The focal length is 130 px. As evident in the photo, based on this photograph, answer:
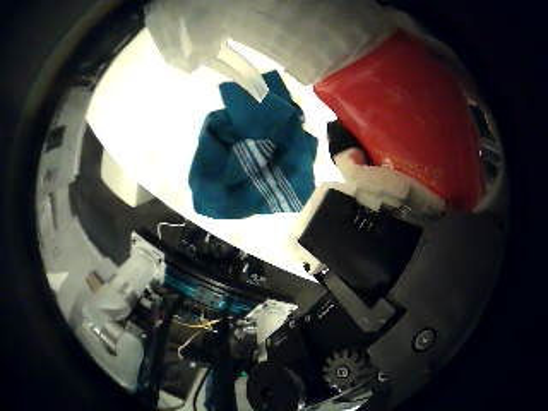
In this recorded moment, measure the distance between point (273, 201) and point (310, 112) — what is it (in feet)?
0.823

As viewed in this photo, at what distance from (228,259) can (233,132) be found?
0.704 meters

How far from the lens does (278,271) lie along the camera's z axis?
1244 millimetres

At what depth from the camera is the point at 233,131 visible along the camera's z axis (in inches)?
9.84

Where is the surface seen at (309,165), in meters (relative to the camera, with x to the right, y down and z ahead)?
(0.078, -0.077, 0.259)

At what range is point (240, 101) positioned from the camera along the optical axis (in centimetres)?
22.0

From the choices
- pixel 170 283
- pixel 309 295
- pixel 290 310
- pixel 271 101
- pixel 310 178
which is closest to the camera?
pixel 271 101

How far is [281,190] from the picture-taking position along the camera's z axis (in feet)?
0.922

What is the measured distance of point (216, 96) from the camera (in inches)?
9.99

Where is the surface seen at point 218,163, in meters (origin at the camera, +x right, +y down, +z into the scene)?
(-0.102, -0.076, 0.236)

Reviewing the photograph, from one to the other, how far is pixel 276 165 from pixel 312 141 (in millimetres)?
102

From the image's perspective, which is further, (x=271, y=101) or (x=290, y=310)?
(x=290, y=310)

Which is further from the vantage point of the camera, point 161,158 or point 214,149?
point 161,158

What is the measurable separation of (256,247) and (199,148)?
0.988 feet

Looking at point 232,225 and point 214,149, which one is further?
point 232,225

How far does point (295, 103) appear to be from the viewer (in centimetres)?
23.8

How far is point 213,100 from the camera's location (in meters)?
0.256

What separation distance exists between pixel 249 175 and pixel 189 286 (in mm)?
406

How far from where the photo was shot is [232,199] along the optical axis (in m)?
0.302

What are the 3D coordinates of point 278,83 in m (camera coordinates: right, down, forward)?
(0.017, -0.293, 0.246)

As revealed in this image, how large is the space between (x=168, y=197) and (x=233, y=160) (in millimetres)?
256

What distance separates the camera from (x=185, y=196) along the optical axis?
31.7 centimetres

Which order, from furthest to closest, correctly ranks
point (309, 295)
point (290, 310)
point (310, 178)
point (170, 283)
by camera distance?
point (309, 295) > point (290, 310) > point (170, 283) > point (310, 178)
